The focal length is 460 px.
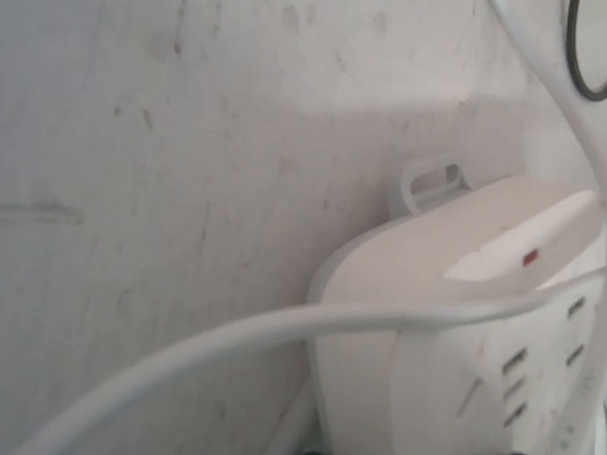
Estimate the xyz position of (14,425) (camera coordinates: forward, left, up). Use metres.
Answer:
(0.077, 0.042, -0.027)

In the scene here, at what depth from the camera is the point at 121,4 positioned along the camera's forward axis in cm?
7.2

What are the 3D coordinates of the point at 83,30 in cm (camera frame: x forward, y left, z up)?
(7.1, 3.1, 2.7)

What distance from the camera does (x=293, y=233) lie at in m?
0.098

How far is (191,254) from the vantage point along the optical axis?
0.285 ft

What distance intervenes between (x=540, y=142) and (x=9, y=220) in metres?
0.144

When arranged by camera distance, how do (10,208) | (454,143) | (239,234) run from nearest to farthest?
(10,208)
(239,234)
(454,143)

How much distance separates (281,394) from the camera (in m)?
0.105

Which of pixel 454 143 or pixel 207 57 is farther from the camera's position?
pixel 454 143

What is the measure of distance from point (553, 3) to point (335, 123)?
3.76 inches

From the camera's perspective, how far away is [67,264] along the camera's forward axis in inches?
3.01

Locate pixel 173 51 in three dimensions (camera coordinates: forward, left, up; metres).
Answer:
(0.078, 0.021, 0.027)

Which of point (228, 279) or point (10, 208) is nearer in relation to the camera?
point (10, 208)

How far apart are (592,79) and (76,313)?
178 millimetres

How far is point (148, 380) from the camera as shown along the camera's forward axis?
0.086 m

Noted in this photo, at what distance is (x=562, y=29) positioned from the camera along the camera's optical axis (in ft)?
0.462

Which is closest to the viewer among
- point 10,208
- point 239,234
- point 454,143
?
point 10,208

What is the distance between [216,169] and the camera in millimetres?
86

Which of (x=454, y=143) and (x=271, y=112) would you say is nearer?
(x=271, y=112)

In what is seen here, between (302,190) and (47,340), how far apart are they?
1.90 inches

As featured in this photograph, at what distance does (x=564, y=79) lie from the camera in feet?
0.479

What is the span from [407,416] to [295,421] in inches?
1.43

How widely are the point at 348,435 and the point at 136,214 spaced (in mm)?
50
